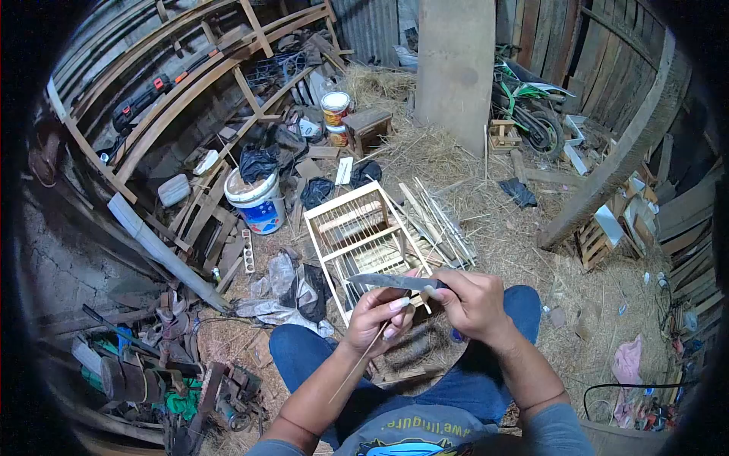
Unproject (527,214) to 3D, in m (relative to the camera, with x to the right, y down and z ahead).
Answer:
(0.861, -0.113, 1.099)

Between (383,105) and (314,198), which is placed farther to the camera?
(383,105)

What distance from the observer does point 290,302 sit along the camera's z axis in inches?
39.53

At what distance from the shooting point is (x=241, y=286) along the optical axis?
111.6 cm

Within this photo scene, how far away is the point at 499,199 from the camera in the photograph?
1.198 m

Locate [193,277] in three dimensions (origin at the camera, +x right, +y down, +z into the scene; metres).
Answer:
(-0.846, 0.200, 0.850)

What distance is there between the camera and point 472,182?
1.270m

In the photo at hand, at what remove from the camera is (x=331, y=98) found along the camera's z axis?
1318mm

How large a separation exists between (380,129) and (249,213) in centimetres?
98.0

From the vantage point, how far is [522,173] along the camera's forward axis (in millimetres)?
1175

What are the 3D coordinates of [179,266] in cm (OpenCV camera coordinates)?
(-92.7, 15.1, 82.6)

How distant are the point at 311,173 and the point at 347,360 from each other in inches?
51.08

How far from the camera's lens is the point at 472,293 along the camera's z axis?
10.56 inches

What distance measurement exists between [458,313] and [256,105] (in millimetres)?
1476

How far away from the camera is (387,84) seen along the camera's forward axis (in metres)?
1.633

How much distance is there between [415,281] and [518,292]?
37.6 centimetres

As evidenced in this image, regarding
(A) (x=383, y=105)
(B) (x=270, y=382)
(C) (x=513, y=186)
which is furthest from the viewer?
(A) (x=383, y=105)

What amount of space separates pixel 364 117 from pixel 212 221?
1140mm

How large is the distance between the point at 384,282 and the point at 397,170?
1.194 metres

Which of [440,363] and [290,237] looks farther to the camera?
[290,237]

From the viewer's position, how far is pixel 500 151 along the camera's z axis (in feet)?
4.503

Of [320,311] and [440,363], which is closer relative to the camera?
[440,363]

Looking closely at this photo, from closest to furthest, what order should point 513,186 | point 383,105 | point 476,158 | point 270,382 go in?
point 270,382 → point 513,186 → point 476,158 → point 383,105
